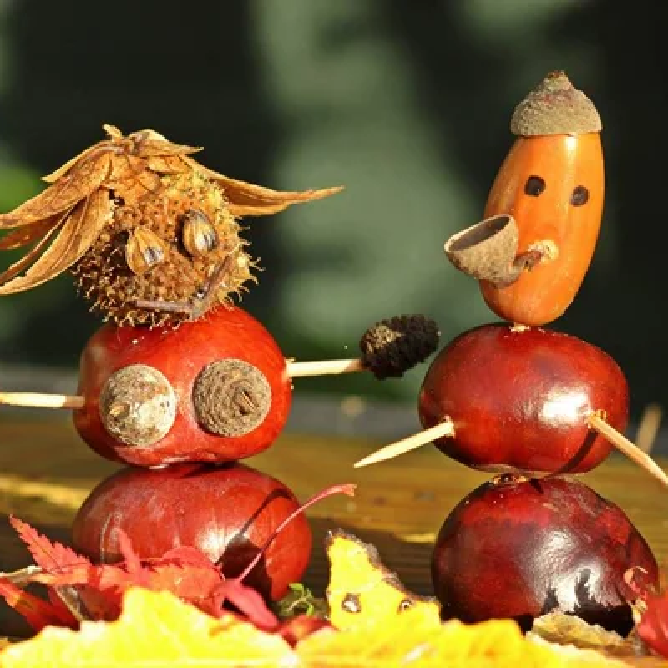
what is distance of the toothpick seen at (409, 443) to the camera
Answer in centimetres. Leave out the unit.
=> 29.1
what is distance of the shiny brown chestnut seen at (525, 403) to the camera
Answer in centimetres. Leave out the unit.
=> 28.9
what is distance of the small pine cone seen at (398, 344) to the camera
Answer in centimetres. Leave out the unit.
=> 31.5
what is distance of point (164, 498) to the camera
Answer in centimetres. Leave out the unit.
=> 30.5
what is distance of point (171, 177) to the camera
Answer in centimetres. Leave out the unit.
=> 30.9
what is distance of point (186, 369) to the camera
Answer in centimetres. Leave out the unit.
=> 30.4
